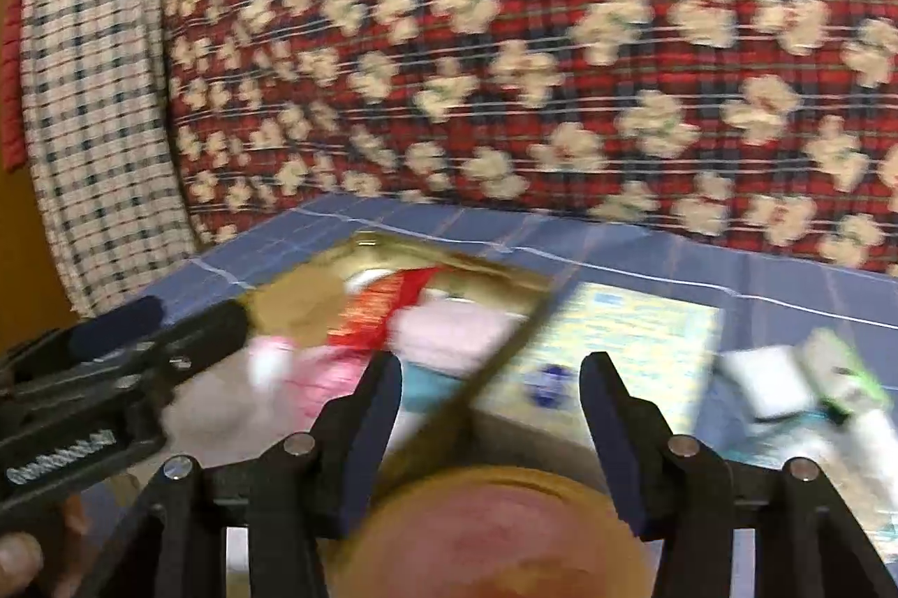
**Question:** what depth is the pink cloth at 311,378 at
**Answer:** around 20.3 cm

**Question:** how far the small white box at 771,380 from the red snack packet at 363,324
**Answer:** around 25.6 cm

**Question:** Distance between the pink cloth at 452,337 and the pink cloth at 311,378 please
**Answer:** around 8.1 cm

